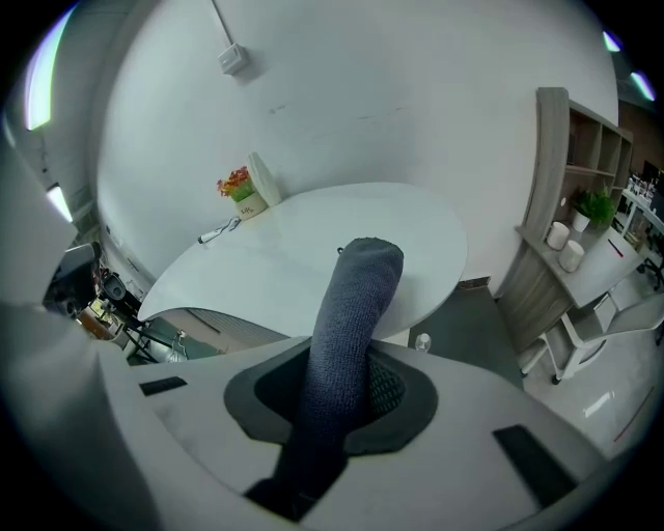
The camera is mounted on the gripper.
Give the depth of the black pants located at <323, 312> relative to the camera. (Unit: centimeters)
black pants not found
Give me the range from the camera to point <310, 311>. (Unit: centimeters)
15.6cm
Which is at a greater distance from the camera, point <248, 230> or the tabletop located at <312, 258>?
point <248, 230>
